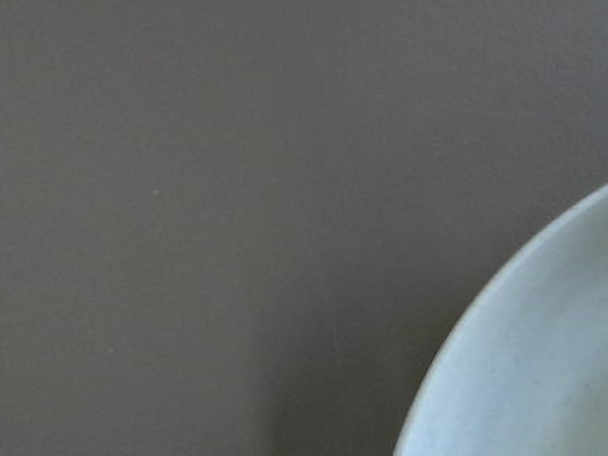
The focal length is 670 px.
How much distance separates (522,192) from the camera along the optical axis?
0.172m

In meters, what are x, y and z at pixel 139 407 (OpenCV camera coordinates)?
(-0.041, 0.045, 0.171)

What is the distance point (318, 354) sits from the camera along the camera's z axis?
0.170m

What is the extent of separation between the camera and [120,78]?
0.180 meters

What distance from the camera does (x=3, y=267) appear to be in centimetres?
17.6

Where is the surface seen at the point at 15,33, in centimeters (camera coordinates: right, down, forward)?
(-7.7, -5.2, 18.3)

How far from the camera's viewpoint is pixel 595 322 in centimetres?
16.1

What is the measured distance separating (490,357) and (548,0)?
9.7 cm

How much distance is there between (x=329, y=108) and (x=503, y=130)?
4.6 cm

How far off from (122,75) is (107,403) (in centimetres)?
8.5

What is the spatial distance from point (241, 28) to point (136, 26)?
28mm

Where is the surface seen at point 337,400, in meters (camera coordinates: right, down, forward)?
(0.008, 0.043, 0.168)

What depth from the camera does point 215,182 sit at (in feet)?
0.577

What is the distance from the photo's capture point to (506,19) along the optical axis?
0.177m

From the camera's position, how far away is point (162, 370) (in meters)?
0.171

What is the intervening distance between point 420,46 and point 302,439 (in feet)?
0.349

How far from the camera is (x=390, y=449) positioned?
0.167 metres

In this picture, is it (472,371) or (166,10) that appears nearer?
(472,371)

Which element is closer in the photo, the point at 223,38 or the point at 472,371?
the point at 472,371

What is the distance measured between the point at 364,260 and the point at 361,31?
0.061m
